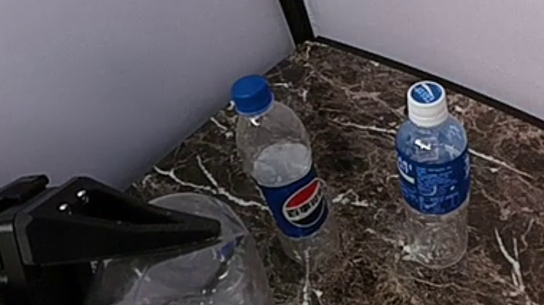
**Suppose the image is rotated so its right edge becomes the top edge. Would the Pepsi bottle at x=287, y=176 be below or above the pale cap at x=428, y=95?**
Below

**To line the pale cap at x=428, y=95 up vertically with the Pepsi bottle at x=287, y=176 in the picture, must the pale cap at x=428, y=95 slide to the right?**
No

